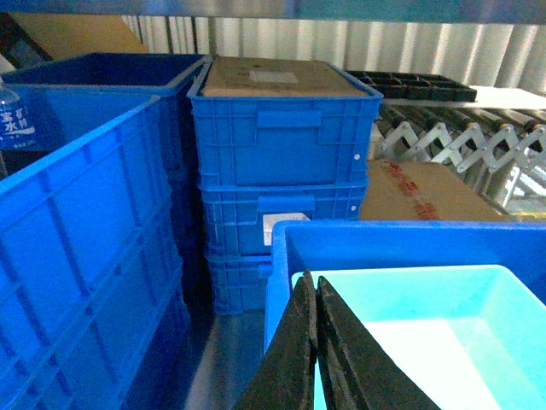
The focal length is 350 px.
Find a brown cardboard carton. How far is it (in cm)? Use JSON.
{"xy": [234, 77], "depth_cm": 67.4}
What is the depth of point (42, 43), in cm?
99.1
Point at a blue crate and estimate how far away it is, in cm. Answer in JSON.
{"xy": [257, 141], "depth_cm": 58.1}
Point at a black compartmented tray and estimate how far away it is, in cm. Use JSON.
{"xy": [403, 87], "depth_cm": 114.3}
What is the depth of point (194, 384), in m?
0.651
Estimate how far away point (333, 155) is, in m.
0.614
